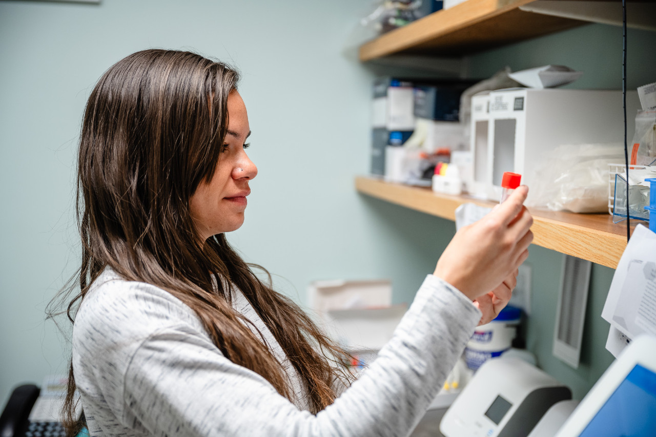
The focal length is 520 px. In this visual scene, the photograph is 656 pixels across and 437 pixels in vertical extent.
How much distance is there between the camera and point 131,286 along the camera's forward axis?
633mm

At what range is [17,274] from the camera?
1615 mm

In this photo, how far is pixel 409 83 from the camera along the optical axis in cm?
165

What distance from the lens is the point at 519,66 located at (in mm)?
1512

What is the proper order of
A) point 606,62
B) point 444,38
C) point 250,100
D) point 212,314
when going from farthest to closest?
1. point 250,100
2. point 444,38
3. point 606,62
4. point 212,314

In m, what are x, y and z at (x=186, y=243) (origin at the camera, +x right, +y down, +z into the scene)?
(-0.20, 0.04, 0.74)

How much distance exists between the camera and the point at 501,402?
1220 mm

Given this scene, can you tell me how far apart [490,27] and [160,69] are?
0.89 metres

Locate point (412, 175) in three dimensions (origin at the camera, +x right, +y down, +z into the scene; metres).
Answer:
(0.26, -0.13, 1.60)

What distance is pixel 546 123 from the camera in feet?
3.32

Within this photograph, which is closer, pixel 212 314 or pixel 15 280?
pixel 212 314

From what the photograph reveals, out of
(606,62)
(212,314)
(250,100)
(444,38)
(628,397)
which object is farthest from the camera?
(250,100)

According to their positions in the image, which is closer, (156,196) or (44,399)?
(156,196)

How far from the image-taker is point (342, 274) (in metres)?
1.89

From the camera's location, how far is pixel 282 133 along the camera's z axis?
177 cm

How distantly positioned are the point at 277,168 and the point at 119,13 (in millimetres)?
682

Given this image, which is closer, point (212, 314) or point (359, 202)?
point (212, 314)

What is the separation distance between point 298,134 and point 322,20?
394 mm

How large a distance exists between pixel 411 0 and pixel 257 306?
1070mm

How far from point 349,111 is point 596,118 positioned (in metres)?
0.95

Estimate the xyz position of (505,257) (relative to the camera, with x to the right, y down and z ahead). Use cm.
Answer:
(21, 5, 63)

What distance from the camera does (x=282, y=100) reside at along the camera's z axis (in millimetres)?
1756

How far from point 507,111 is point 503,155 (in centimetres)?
10
